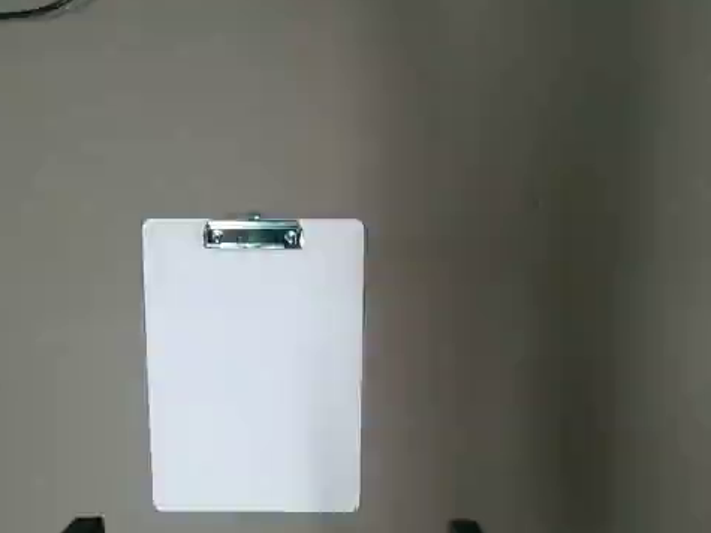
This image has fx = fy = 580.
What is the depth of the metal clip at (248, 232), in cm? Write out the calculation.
Real size ≈ 9.8 cm
Edge pixels: (204, 232), (301, 232)
Apparent size = 301 − 204 = 97 px
Distance from the camera = focal length × real size / apparent size = 580 × 9.8 / 97 = 58.6 cm
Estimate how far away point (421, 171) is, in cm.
58.0
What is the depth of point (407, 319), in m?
0.599
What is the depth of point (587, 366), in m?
0.606
